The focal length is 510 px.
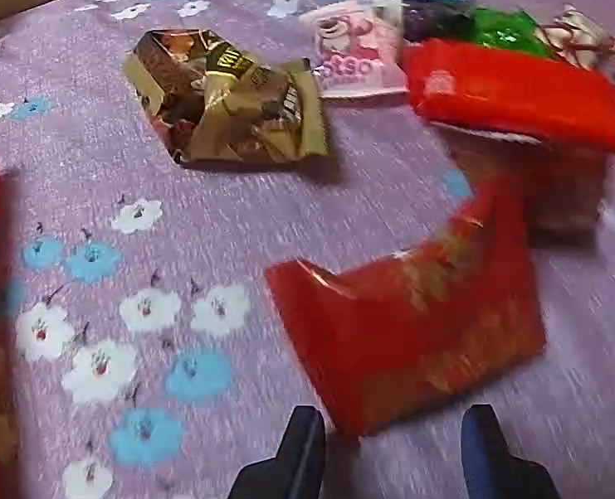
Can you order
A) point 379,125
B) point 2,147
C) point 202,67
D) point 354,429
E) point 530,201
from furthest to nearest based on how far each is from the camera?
point 2,147 → point 379,125 → point 202,67 → point 530,201 → point 354,429

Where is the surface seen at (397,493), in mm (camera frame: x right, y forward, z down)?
(22, 118, 62)

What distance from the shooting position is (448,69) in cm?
21.0

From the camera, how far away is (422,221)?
6.94 inches

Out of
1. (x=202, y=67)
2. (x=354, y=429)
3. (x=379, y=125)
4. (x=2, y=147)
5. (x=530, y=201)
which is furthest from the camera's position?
(x=2, y=147)

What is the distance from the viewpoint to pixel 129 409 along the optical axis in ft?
0.461

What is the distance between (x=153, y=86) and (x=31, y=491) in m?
0.143

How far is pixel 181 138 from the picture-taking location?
0.190 metres

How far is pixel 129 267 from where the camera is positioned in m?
0.175

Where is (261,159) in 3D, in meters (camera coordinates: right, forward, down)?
(-0.018, 0.191, -0.034)

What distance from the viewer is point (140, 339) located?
0.511 feet

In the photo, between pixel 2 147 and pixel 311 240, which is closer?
pixel 311 240

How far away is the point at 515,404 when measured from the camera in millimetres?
130

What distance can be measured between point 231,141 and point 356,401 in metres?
0.109

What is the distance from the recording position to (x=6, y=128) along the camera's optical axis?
24.6 centimetres

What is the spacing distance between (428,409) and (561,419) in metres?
0.039

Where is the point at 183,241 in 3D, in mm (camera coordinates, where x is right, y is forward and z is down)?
(-44, 180, -3)

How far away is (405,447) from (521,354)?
43 mm

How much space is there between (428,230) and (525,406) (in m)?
0.070

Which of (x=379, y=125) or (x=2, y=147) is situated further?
(x=2, y=147)

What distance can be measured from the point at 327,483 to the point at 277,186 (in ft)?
0.364

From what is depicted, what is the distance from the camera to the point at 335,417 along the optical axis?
0.126 meters

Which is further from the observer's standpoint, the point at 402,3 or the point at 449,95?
the point at 402,3
